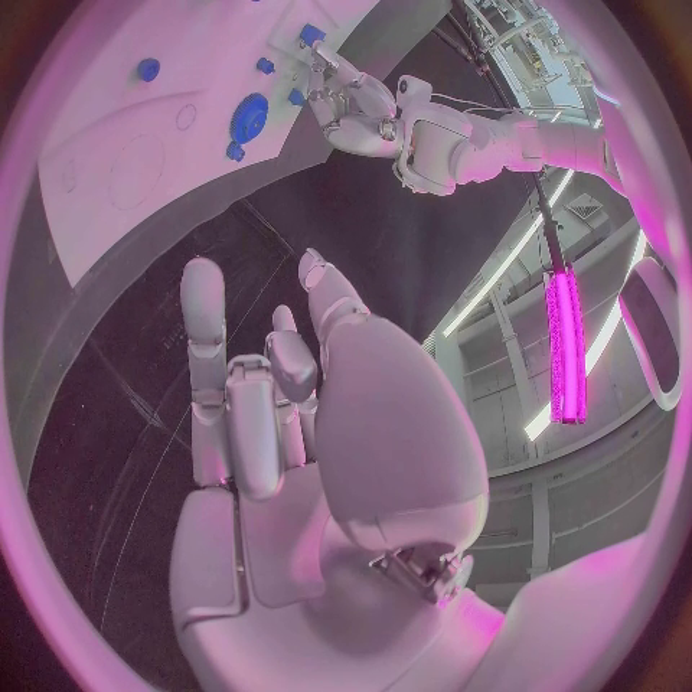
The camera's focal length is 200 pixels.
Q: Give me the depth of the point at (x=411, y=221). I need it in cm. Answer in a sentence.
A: The distance from the camera to the point at (x=411, y=221) is 97.6 centimeters.
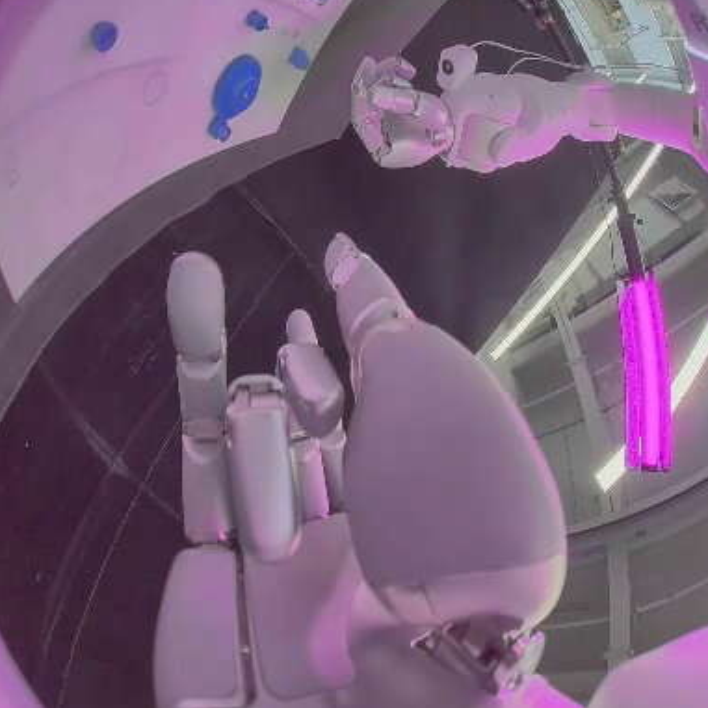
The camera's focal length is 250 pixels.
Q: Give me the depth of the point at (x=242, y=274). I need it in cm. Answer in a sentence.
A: The distance from the camera to the point at (x=242, y=274) is 79.4 centimeters.
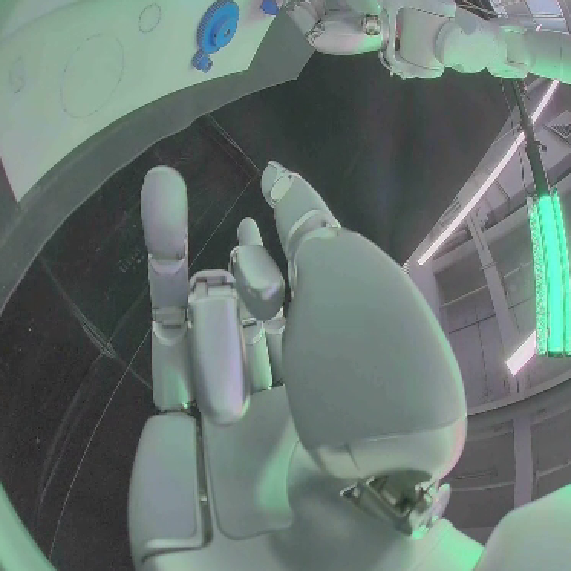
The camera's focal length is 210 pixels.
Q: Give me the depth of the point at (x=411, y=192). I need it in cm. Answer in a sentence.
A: The distance from the camera to the point at (x=411, y=192) is 101.7 centimeters.
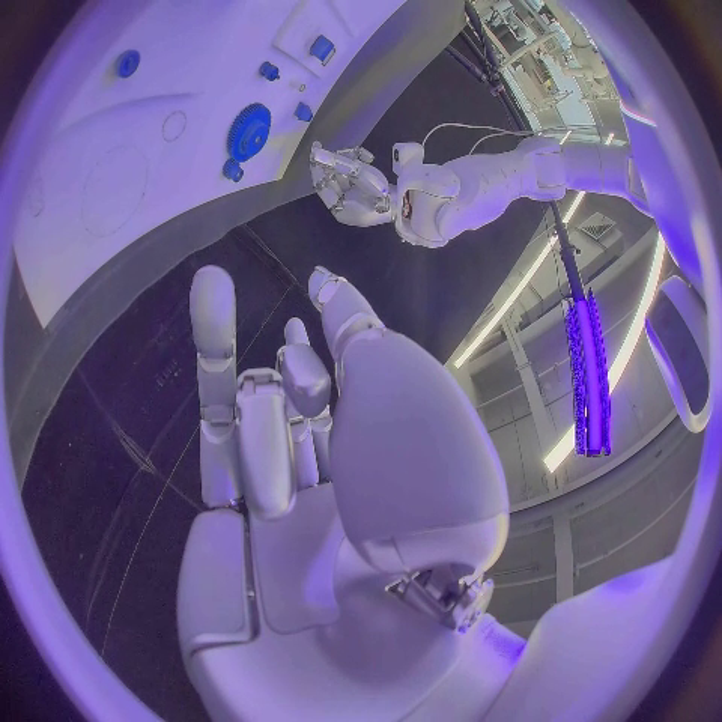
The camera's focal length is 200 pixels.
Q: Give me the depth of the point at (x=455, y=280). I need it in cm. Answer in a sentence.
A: The distance from the camera to the point at (x=455, y=280) is 109.9 centimeters.
